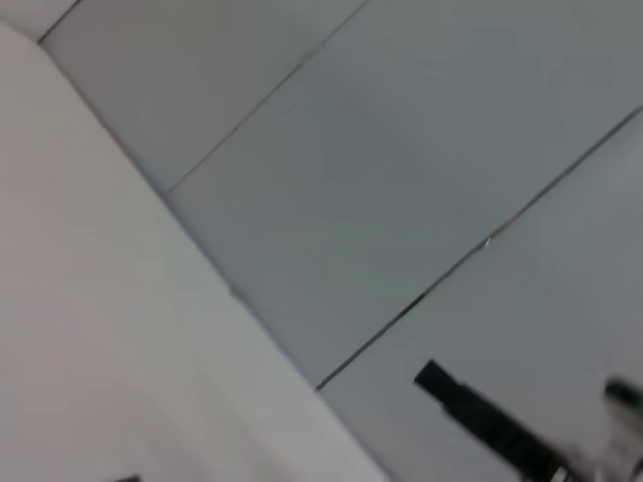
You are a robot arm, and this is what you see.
Tell me the distance between the camera and the surface at [166, 368].
(A) 0.548m
(B) 0.288m
Answer: A
Tell me the distance between the camera and the surface at [283, 383].
(A) 0.471m
(B) 0.297m
(C) 1.183m
(D) 0.746m
Answer: D
Tell me the distance between the camera and the surface at [638, 115].
(A) 1.623m
(B) 3.550m
(C) 0.742m
Answer: C
Tell me the distance between the camera and the surface at [95, 50].
(A) 0.493m
(B) 1.010m
Answer: B
Tell me the distance between the camera and the surface at [640, 162].
(A) 0.729m
(B) 1.247m
Answer: A
